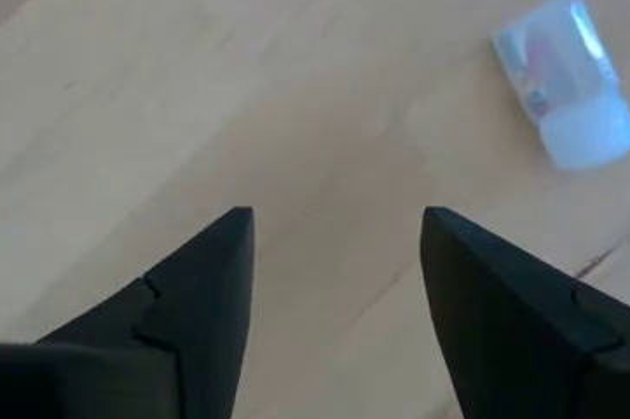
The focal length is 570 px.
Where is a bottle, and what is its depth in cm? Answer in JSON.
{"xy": [564, 86], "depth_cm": 24.1}
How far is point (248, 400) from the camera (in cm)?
23.2
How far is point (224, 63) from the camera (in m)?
0.238
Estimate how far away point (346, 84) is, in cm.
23.9
